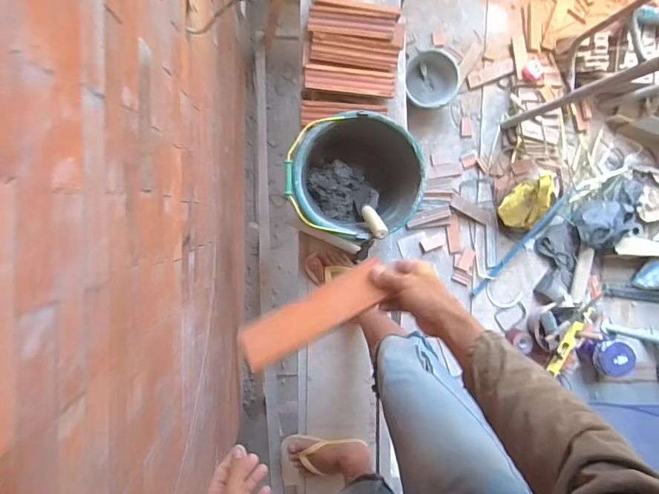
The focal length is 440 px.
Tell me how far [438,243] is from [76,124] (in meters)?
1.950

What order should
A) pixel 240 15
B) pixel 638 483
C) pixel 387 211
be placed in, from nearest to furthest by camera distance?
pixel 638 483 → pixel 387 211 → pixel 240 15

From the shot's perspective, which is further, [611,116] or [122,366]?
[611,116]

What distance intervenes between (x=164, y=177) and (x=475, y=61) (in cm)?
192.0

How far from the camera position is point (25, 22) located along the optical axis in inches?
15.04

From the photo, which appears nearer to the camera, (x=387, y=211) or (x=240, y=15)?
(x=387, y=211)

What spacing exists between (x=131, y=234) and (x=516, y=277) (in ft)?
6.879

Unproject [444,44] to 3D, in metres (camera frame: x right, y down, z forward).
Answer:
(0.577, -1.017, 2.189)

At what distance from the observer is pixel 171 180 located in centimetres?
86.3

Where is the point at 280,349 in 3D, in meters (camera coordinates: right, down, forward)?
(-0.072, 0.150, 0.635)

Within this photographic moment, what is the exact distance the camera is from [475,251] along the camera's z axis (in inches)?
89.16

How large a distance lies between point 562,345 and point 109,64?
2.253 meters

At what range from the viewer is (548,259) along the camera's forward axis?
7.507 feet

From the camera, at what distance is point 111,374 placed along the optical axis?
0.584m

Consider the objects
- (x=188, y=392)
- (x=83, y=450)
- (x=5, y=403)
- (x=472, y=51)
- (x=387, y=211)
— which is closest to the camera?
(x=5, y=403)

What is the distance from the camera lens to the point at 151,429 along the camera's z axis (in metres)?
0.764

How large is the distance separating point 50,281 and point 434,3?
7.485 ft

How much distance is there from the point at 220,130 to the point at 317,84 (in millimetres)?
417

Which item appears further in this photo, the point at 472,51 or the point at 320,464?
the point at 472,51

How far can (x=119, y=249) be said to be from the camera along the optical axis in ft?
1.970

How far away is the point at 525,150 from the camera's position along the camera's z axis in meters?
2.159

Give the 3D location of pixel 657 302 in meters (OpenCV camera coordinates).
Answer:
(1.789, 0.301, 2.372)

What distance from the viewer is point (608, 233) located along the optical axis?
2.120 metres
